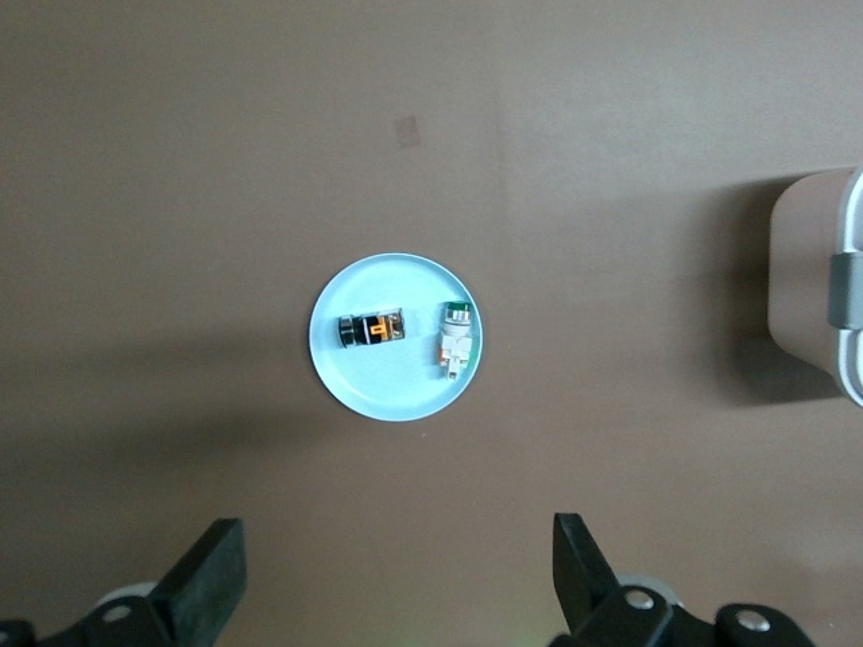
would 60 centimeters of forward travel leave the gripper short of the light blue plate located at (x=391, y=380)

No.

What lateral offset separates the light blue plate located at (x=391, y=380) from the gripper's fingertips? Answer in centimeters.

4.0 centimeters to the left.

